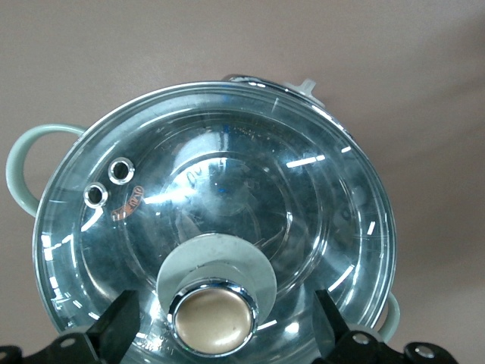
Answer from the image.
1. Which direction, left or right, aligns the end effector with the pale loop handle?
Hmm, left.
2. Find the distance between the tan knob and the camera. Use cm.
I'd estimate 14.2 centimetres.
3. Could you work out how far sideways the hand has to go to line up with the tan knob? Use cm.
Around 0.5 centimetres left.
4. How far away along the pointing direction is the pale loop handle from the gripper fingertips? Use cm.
Approximately 2.5 centimetres.
